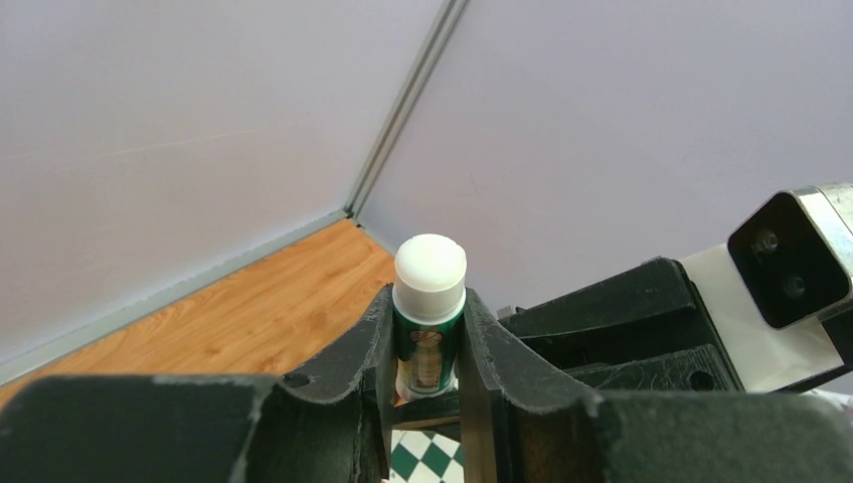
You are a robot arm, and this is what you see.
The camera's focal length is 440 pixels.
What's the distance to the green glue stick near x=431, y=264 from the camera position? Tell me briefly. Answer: Estimated at 0.105 m.
